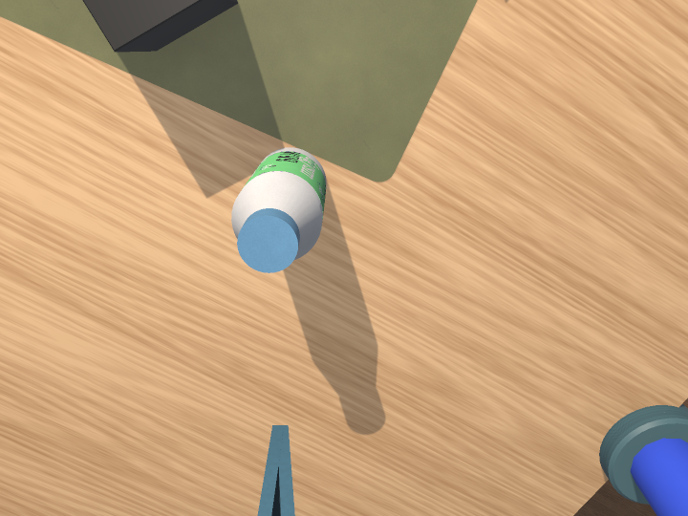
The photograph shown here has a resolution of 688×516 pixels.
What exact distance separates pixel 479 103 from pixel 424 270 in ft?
0.41

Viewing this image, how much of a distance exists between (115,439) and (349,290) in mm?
244

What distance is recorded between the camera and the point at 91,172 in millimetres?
394

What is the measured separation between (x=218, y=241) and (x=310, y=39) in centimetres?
15.7

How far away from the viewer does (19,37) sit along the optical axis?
363 millimetres

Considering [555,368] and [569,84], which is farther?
[555,368]

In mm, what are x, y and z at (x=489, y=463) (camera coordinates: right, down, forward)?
(128, 180, 487)

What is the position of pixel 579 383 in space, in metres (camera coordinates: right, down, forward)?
(0.194, 0.104, 0.458)

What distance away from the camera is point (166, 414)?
0.47 meters

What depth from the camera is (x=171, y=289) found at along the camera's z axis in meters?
0.43

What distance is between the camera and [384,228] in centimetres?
41.0

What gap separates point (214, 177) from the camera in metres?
0.40

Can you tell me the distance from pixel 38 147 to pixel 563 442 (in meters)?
0.48

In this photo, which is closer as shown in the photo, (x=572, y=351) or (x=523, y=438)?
(x=572, y=351)

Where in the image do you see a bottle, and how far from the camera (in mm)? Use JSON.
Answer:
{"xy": [280, 210], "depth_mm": 279}

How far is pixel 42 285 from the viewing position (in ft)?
1.40

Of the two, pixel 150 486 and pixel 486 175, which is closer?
pixel 486 175

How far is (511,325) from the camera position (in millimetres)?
438
